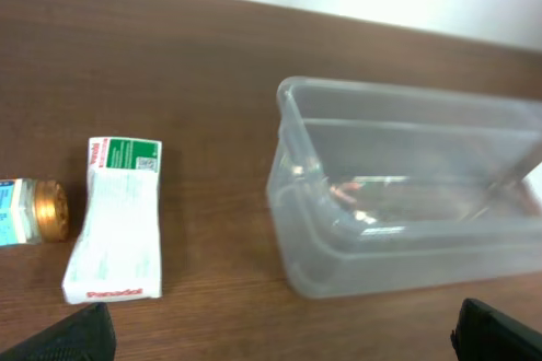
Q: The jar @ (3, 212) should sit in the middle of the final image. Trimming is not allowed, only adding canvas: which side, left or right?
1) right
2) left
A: 2
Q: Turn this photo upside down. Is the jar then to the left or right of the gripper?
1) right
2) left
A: 1
